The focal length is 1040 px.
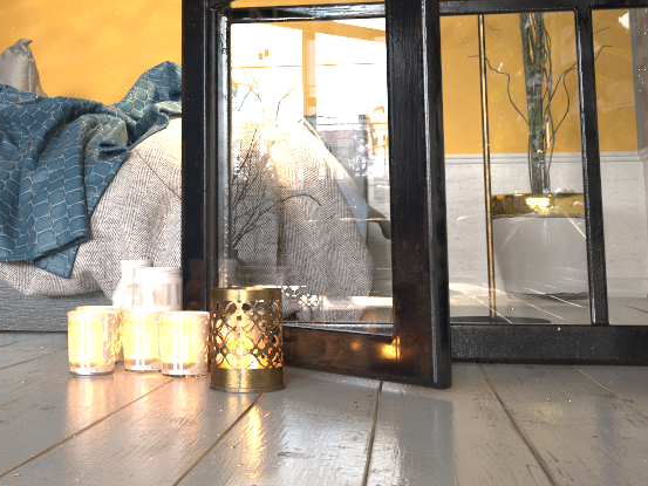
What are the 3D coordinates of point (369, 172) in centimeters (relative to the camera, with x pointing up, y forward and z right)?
(11, 156, 7)

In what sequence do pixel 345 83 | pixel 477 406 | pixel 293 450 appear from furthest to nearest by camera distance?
pixel 345 83, pixel 477 406, pixel 293 450

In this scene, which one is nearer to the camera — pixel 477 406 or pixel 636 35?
pixel 477 406

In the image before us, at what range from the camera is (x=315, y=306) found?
5.45ft

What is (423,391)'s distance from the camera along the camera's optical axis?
1.51 meters

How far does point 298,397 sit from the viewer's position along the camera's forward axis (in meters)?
1.44

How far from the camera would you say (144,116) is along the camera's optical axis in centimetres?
275

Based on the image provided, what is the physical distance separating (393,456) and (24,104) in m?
1.89

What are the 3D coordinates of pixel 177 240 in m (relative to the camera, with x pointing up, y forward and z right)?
(0.00, 2.27, -0.32)

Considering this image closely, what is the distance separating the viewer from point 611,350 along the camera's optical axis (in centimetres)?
187

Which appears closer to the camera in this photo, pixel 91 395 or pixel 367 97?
pixel 91 395

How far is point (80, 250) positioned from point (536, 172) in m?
1.02

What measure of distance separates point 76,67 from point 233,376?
3488mm

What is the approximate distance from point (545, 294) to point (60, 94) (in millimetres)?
3299

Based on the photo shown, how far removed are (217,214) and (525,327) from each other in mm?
569

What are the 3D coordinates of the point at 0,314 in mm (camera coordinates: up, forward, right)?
(-174, 2468, -774)

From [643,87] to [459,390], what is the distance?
0.70 meters

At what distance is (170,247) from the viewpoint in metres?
2.28

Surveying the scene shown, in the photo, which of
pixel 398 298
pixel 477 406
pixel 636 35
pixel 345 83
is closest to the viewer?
pixel 477 406

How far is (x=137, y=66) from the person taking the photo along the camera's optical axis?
4640 millimetres

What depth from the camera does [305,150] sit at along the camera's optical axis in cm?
168

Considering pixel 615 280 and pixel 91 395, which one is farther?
pixel 615 280

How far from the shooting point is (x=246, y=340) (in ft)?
5.21
